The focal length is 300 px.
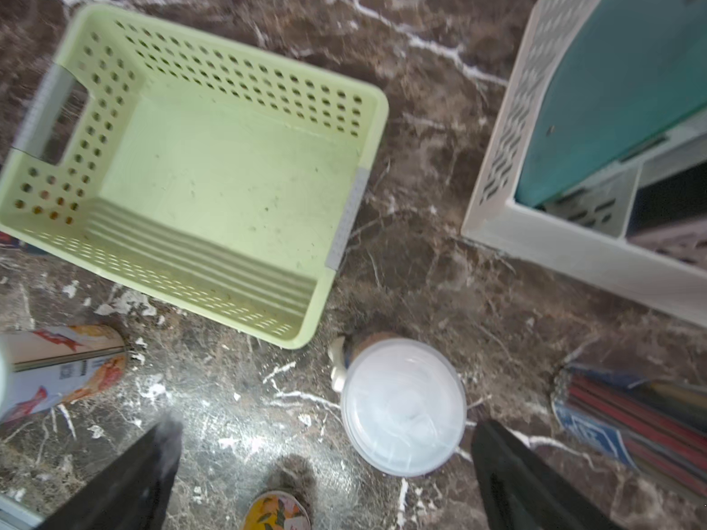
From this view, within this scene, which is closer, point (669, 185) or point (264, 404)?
point (669, 185)

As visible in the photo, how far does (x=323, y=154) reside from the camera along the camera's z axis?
1.080ft

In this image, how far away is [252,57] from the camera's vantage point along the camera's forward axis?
25.7cm

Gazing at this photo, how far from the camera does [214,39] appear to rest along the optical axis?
10.03 inches

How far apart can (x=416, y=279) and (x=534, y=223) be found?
11.2cm

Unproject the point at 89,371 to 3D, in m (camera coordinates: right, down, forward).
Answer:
(-0.235, 0.089, 0.244)

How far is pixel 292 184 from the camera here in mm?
324

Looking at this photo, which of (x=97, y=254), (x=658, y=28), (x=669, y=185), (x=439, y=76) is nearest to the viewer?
(x=658, y=28)

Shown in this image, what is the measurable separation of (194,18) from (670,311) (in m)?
0.584

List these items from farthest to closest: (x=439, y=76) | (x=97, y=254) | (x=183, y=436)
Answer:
(x=439, y=76), (x=183, y=436), (x=97, y=254)

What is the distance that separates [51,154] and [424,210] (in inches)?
14.77

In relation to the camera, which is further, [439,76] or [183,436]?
[439,76]

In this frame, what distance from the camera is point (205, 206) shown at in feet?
1.038

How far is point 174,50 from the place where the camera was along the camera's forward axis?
277 mm

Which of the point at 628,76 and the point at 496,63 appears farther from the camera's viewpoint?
the point at 496,63

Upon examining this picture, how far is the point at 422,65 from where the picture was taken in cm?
35.0

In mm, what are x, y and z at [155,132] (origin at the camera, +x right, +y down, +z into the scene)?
(-226, -141, 324)

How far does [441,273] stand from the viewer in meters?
0.321

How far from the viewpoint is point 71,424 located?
28.4 cm

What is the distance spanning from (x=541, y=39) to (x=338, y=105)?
7.81 inches

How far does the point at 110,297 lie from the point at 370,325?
280 millimetres

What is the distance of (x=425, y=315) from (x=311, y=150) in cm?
20.2

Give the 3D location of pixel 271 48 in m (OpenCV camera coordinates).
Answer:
(-0.096, -0.235, 0.346)
